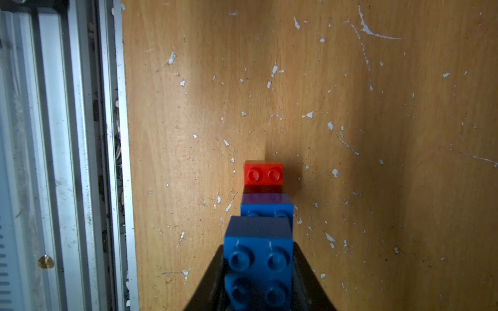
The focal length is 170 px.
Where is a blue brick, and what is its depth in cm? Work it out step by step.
Location: (258, 247)
Endpoints: (227, 263), (292, 263)
Span in the image = 292 - 227 = 65 px
True span: about 2.6 cm
Depth = focal length * true span / span in the image = 170 * 2.6 / 65 = 6.8 cm
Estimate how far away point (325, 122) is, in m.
0.19
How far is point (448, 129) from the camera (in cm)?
19.2
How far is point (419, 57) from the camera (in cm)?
18.4
